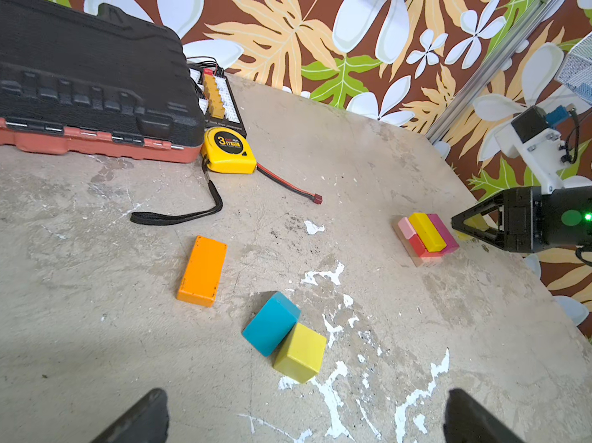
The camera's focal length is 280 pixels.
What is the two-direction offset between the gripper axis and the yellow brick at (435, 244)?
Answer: right by 18.3 centimetres; down by 8.5 centimetres
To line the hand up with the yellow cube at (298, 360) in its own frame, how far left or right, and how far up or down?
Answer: left by 0.4 centimetres; down by 8.4 centimetres
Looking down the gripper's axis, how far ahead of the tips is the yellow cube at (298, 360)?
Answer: 9.7 centimetres
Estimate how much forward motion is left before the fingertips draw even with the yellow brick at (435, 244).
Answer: 28.8 centimetres
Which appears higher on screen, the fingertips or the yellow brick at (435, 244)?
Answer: the yellow brick at (435, 244)
